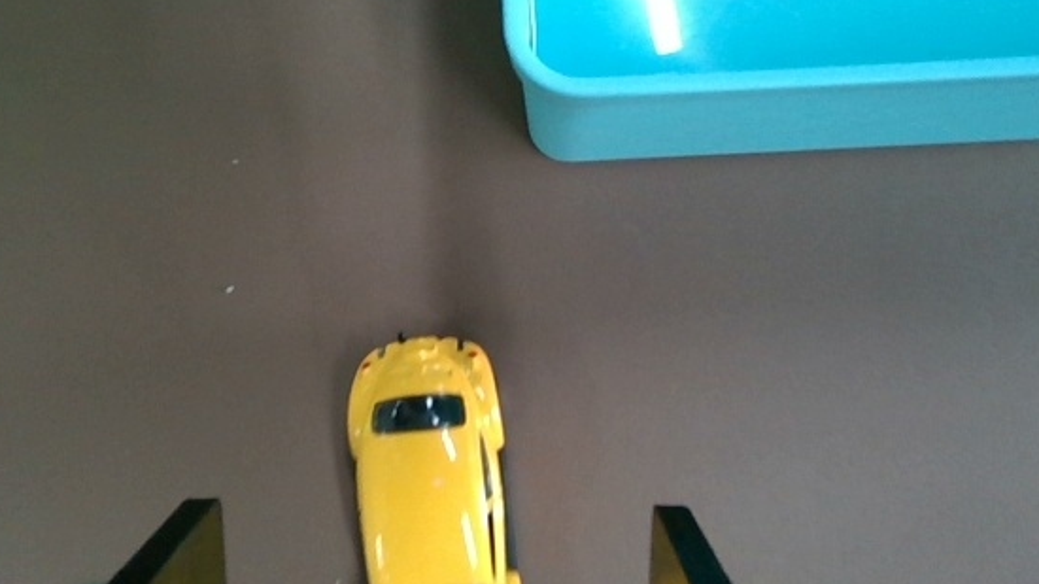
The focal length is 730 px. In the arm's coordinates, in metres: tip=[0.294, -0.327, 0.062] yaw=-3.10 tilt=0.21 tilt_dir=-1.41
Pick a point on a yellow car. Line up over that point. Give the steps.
Yellow car: at (425, 429)
Going straight down, the gripper lands at: (455, 481)
Error right in the picture ≈ -0.008 m
Error up in the picture ≈ 0.014 m
Picture right, in the arm's axes = (cos(yaw), sin(yaw)) = (cos(-3.10), sin(-3.10)) = (-0.999, -0.042)
Picture up, in the arm's axes = (-sin(yaw), cos(yaw)) = (0.042, -0.999)
Move = error right × picture right + error up × picture up = -0.008 × (-0.999, -0.042) + 0.014 × (0.042, -0.999) = (0.009, -0.014) m
Goal = tip + move = (0.294, -0.327) + (0.009, -0.014) = (0.303, -0.341) m
Distance to move = √(0.009² + (-0.014)²) = 0.017 m
Lined up before the move (within 0.02 m)? 0.017 < 0.02, so yes
